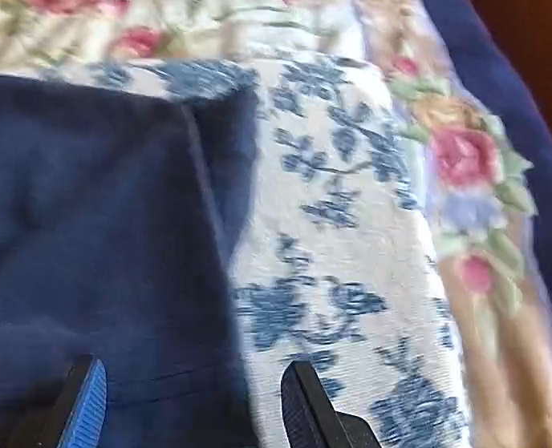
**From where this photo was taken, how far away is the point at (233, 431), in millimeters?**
120mm

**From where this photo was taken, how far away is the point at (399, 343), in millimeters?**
146mm

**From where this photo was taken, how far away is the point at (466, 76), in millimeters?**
746mm

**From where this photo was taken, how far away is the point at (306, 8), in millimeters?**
847mm

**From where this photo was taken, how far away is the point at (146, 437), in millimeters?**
116mm

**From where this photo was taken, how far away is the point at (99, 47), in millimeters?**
719mm

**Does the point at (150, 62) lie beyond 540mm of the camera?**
No

